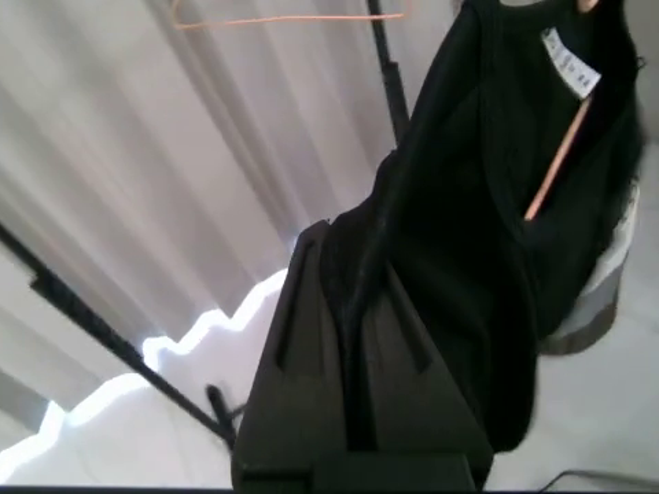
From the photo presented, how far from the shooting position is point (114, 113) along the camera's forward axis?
1.048 m

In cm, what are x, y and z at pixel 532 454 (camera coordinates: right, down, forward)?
(44.6, 46.0, 101.3)

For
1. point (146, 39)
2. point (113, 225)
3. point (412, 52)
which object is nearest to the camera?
point (146, 39)

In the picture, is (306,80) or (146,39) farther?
(306,80)

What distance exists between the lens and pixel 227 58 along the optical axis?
1117 millimetres

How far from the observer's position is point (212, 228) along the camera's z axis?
135.6 centimetres

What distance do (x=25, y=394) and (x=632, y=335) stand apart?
5.528 feet

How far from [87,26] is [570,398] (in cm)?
136.9

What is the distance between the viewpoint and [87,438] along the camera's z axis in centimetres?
131.2

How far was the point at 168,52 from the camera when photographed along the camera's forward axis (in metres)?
1.042

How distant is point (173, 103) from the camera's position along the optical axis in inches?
43.66

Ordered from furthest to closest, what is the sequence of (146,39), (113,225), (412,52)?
(412,52) > (113,225) > (146,39)

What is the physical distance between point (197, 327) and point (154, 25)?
36.40 inches

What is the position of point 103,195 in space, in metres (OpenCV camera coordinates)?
(-0.594, -0.136, 1.138)

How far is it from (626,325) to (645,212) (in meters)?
0.397

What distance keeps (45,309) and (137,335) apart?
12.21 inches

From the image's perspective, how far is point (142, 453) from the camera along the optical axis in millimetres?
1242

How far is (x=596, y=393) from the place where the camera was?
1.062 meters

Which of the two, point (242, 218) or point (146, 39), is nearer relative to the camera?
point (146, 39)

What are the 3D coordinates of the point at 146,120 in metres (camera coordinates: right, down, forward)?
(-0.460, -0.320, 1.096)

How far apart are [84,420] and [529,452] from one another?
1.267 m

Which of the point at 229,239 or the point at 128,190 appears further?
the point at 229,239

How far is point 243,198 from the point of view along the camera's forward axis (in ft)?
4.450
